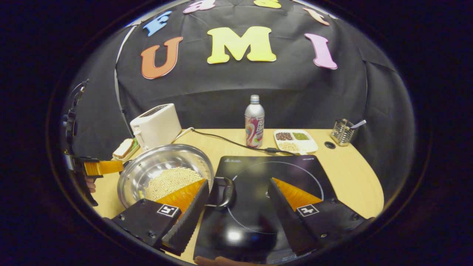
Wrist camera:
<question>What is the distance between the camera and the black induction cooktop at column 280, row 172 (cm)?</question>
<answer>26.4</answer>
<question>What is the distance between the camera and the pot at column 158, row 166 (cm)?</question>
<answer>29.5</answer>
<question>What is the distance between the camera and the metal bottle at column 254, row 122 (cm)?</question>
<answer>37.7</answer>
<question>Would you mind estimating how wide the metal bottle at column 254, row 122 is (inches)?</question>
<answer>2.5</answer>
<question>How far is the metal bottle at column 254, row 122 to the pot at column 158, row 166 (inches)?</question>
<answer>13.7</answer>
